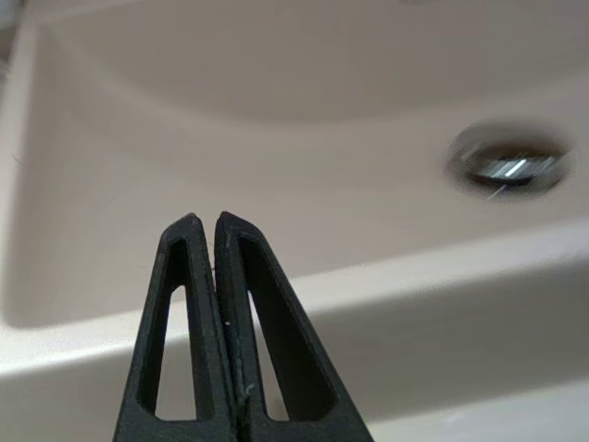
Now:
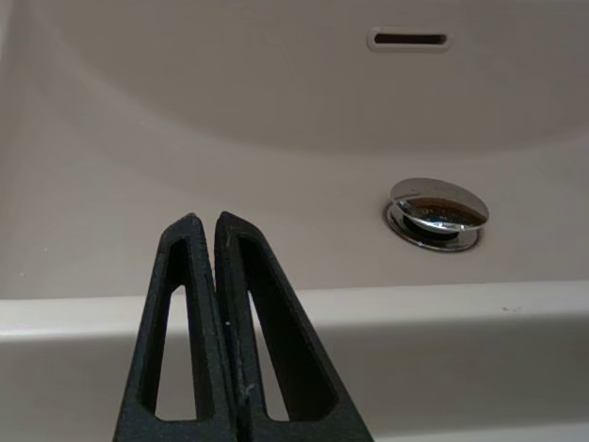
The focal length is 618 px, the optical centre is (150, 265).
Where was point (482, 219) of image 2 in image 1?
[564, 150]
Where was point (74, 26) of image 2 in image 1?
[100, 45]
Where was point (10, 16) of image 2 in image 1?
[35, 50]
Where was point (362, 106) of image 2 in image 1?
[407, 63]
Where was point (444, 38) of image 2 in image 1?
out of view
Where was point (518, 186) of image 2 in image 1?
out of view
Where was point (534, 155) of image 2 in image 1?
out of view
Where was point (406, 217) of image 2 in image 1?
[472, 168]
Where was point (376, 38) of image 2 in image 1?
out of view
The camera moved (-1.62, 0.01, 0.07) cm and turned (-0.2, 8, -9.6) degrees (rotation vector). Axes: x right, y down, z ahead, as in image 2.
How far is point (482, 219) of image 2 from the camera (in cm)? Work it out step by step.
In image 1: (564, 150)
Lens distortion: too large to triangulate
Depth ≈ 40.7 cm
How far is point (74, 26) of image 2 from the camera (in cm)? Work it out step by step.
In image 1: (100, 45)
Lens distortion: small
With the camera's turn undone = (100, 45) rotated by (0.2, -8, 9.6) degrees = (51, 26)
Disparity in x = 51 - 74 = -23 px
Pixels from centre = 51 - 150 = -99 px
Depth = (focal length * move right - pixels from centre * move ahead) / disparity = (618 * (-1.62) - (-99) * 0.07) / (-23) = (-1001.16 - (-6.93)) / (-23) = -994.23 / (-23) = 43.2 cm
